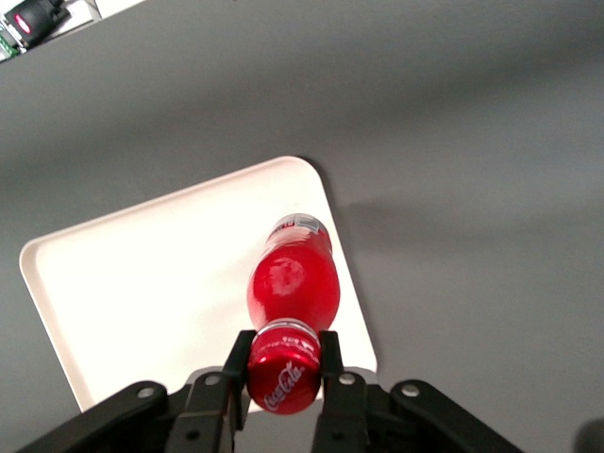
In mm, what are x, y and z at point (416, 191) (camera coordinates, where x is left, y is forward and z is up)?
(-109, 360, 36)

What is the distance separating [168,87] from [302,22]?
150mm

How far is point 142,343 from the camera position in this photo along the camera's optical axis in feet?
1.396

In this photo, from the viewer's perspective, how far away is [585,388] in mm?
375

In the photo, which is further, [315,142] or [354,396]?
[315,142]

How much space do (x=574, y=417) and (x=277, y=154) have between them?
1.370 ft

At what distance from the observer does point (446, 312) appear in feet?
1.242

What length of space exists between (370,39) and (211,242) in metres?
0.258

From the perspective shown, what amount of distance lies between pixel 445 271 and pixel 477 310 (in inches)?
2.09

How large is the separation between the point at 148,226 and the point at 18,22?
0.249 m

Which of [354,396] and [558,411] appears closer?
[354,396]

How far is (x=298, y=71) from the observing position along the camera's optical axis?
1.161ft

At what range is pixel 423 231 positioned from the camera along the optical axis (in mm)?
367

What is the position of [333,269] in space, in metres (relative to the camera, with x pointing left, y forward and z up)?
(-0.014, 0.194, -0.023)

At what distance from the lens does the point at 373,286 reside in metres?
0.383

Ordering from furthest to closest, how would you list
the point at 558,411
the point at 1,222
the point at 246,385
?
the point at 1,222, the point at 558,411, the point at 246,385

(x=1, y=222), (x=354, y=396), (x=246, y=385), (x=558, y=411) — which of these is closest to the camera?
(x=354, y=396)

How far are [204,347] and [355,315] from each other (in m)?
0.178

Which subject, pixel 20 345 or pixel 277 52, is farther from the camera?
pixel 20 345

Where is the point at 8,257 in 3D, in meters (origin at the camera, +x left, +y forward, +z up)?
(0.352, 0.426, -0.036)

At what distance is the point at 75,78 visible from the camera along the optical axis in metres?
0.381

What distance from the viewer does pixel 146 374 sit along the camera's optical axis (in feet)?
1.419

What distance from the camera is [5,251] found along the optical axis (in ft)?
1.396
